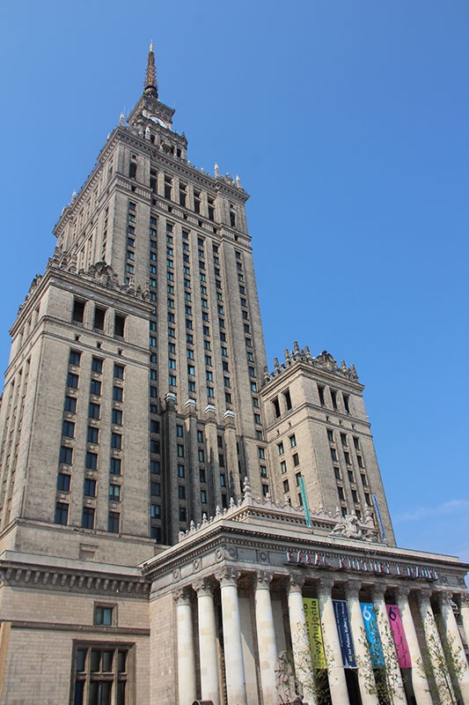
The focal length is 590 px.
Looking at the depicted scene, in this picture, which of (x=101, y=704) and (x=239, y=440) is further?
(x=239, y=440)

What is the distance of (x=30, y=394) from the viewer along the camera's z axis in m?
57.0

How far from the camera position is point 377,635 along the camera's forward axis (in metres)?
50.8

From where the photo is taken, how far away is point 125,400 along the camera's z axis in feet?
201

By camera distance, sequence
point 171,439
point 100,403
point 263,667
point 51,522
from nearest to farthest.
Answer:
point 263,667 → point 51,522 → point 100,403 → point 171,439

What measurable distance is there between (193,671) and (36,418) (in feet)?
82.3

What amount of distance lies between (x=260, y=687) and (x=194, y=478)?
1082 inches

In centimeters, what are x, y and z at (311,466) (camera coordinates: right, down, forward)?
(967, 1423, 7425)

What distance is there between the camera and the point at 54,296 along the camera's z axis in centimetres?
6316

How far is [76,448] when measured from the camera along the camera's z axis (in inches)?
2165

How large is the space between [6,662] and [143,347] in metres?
33.8

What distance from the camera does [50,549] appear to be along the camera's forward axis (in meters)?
49.0

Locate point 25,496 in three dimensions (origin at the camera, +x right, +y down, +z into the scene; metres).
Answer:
(-17.48, 12.06, 49.84)

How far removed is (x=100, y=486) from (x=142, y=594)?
10099mm

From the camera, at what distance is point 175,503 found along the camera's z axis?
218 ft

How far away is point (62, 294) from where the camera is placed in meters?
63.8

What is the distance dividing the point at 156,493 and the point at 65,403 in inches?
659

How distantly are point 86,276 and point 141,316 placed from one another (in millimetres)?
7717

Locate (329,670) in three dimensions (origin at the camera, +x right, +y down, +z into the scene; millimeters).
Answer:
(7317, 24423, 45781)

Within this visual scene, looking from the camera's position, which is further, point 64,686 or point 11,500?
point 11,500

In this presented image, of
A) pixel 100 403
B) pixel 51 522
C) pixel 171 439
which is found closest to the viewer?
pixel 51 522

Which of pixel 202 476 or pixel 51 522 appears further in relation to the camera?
pixel 202 476

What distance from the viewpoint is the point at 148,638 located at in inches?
1967
